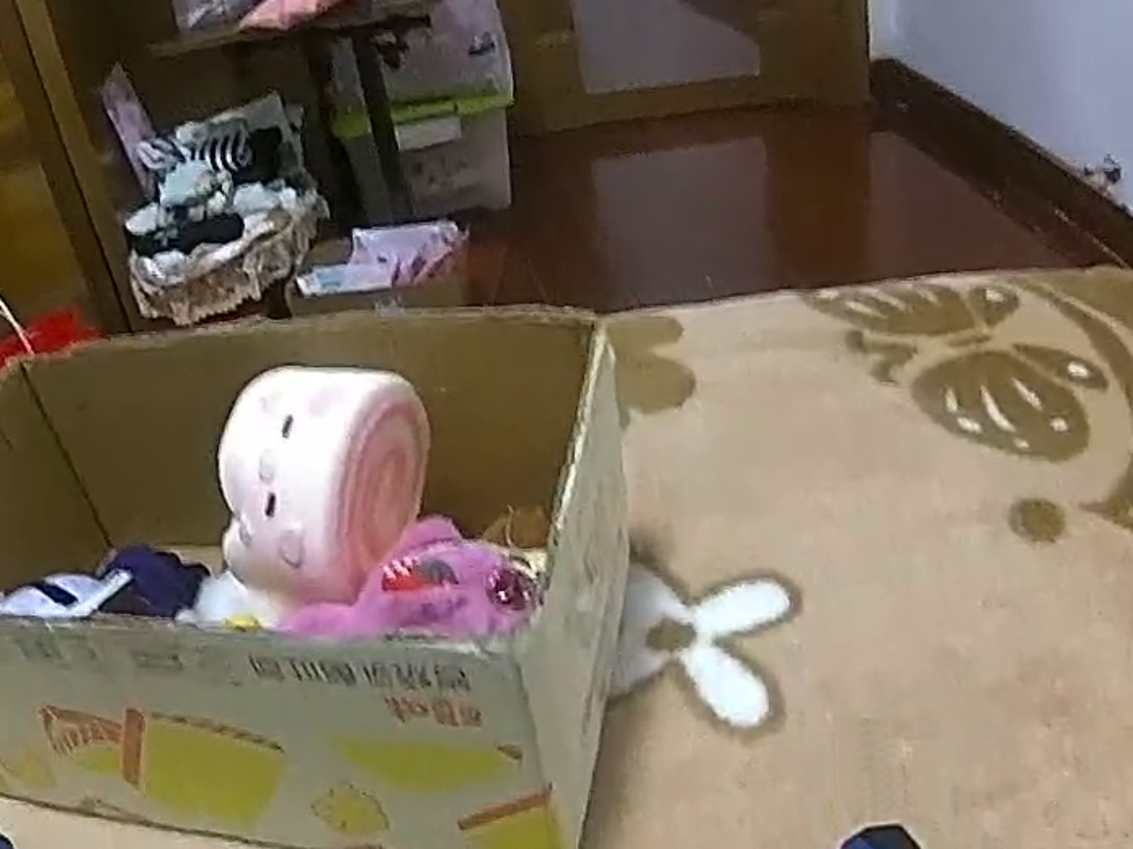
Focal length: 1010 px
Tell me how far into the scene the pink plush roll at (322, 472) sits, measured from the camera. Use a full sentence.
The camera sees the pink plush roll at (322, 472) at a depth of 0.304 m.
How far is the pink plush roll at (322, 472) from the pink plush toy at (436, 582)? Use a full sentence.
The straight-line distance between the pink plush roll at (322, 472) and the pink plush toy at (436, 582) is 0.068 m.
